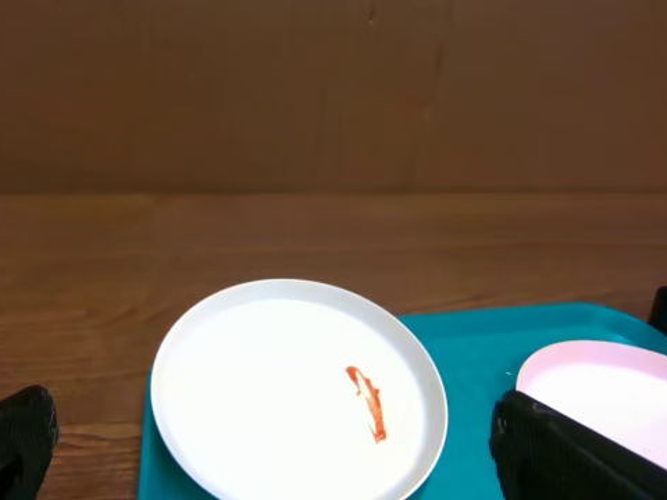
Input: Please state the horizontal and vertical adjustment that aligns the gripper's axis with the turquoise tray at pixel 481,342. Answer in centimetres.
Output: right 17.1 and down 15.9
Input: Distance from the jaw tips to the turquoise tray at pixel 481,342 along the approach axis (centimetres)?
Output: 23.0
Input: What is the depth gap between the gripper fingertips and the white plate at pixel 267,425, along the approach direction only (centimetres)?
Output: 13.4
